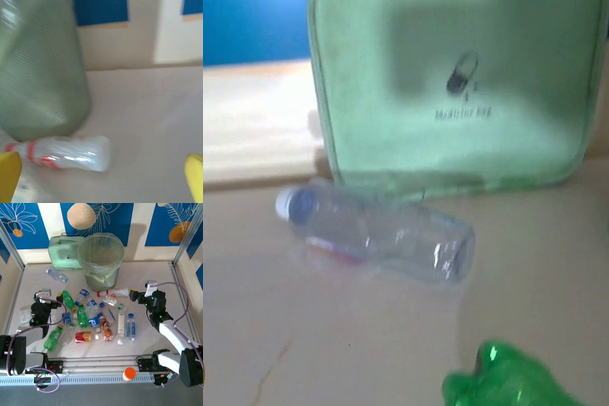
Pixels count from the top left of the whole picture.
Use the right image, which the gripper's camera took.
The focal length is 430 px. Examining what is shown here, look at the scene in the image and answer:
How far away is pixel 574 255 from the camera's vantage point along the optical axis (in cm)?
36.4

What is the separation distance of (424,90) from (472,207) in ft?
0.413

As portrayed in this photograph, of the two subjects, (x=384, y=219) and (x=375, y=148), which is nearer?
(x=384, y=219)

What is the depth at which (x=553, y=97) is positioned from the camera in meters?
0.399

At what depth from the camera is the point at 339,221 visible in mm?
368

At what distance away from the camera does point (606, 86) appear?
482 millimetres

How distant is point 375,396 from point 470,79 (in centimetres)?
26.5

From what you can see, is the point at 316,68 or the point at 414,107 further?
the point at 414,107

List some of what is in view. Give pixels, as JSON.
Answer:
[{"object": "clear bottle", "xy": [380, 236]}]

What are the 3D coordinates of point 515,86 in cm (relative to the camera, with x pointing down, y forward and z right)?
(-10.6, 38.9, 10.0)

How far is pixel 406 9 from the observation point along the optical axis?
0.341 meters

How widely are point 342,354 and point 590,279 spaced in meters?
0.199

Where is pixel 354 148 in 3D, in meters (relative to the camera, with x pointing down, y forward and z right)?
(-0.051, 0.400, -0.048)

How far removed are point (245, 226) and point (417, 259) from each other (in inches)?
7.55

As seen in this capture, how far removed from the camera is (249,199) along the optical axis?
0.468 meters

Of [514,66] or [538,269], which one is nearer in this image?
[538,269]

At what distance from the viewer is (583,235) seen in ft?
1.259

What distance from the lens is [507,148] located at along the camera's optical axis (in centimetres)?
42.1
